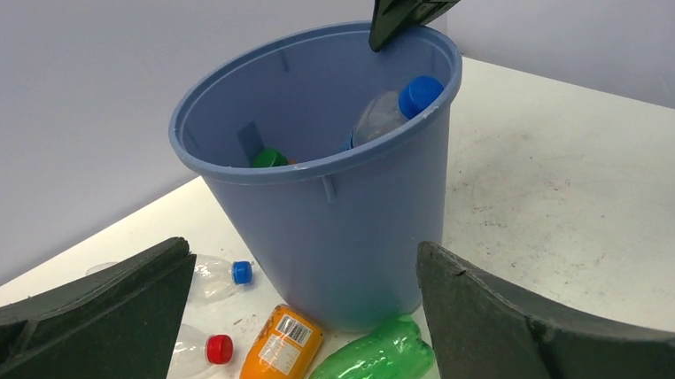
If a robot told to pick up whichever of the green cap at pixel column 268, row 158 or the green bottle at pixel column 386, row 359 is on the left grabbed the wrong one, which did it grab?

the green bottle

Seen from the reverse side of a transparent slide of this photo, which side of the green bottle at pixel column 386, row 359 is the green cap at pixel column 268, row 158 on: right or left?

right

